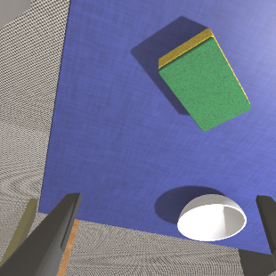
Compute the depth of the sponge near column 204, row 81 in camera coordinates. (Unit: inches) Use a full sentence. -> Seen from the camera, the sponge near column 204, row 81 lies at a depth of 10.5 inches.
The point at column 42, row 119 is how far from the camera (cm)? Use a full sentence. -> The point at column 42, row 119 sits 155.1 centimetres from the camera.
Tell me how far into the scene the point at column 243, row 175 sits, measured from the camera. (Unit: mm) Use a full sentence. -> The camera sees the point at column 243, row 175 at a depth of 409 millimetres.
